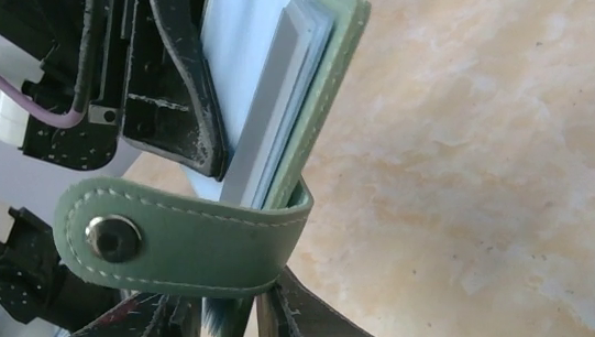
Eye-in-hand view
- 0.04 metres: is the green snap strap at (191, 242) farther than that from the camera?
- yep
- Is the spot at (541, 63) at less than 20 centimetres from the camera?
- nope
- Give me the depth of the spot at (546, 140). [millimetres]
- roughly 301 millimetres
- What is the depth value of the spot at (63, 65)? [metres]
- roughly 0.301 metres
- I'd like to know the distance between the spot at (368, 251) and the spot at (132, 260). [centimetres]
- roughly 25.8 centimetres
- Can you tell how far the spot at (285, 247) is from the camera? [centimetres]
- roughly 11.0 centimetres
